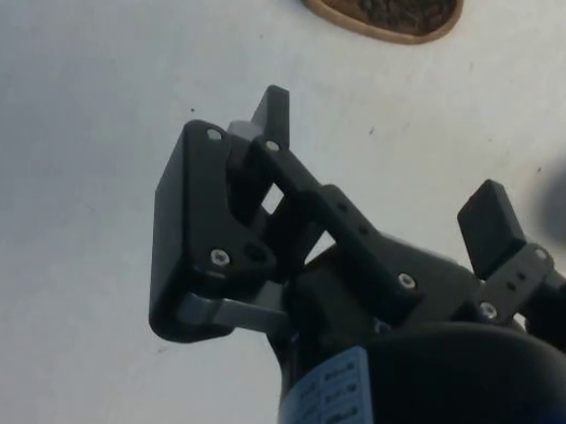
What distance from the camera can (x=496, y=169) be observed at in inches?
18.06

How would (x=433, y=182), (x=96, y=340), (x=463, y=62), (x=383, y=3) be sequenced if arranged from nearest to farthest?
(x=383, y=3) < (x=463, y=62) < (x=433, y=182) < (x=96, y=340)

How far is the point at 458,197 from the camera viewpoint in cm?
47.0

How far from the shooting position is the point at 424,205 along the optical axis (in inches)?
18.57

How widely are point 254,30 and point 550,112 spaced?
20.2 centimetres

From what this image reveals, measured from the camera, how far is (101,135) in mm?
416

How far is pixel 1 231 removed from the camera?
0.45m

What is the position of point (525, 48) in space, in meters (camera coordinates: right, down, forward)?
(0.148, -0.099, 0.406)

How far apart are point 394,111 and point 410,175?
5.4cm

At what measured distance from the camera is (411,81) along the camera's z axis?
0.41 meters

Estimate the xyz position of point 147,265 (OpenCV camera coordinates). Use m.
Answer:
(-0.100, 0.039, 0.483)

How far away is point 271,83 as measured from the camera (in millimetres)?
404

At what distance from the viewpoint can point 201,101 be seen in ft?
1.34

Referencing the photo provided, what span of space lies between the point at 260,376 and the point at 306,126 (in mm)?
249

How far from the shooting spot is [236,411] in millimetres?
597

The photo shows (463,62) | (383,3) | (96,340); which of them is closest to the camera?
(383,3)

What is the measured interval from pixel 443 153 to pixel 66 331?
0.32 meters

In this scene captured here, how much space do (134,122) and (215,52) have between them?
6.9cm

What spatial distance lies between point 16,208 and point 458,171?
0.987 feet

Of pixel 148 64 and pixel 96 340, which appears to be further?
pixel 96 340

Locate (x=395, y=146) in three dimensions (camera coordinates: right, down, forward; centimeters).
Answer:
(7.5, -4.4, 44.0)

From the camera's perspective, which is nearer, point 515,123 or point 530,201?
point 515,123

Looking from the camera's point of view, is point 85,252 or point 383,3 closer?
point 383,3
